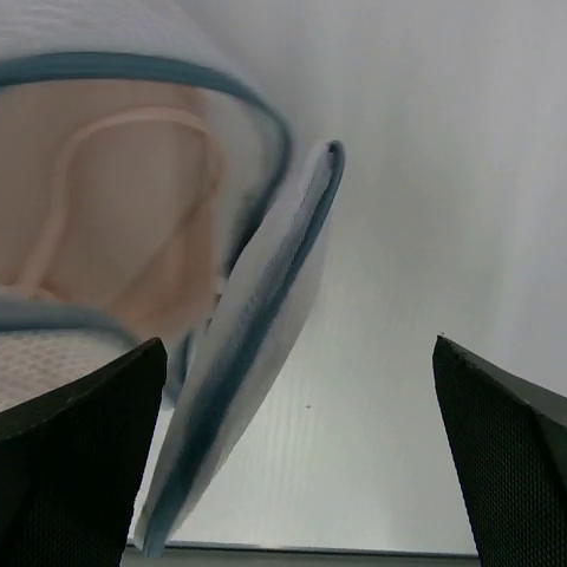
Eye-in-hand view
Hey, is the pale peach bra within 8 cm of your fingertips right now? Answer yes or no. No.
